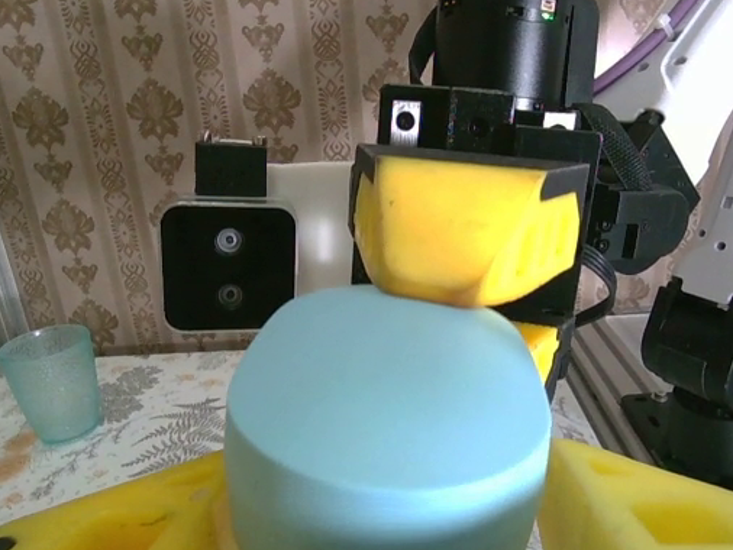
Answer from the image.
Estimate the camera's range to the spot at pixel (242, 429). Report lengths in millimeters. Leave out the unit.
69
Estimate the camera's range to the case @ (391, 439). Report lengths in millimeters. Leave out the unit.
68
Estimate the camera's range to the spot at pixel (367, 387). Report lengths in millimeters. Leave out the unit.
75
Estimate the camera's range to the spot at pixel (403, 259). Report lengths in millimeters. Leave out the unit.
97
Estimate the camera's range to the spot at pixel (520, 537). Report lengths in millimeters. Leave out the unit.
75
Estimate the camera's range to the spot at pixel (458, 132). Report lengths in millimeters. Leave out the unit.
162
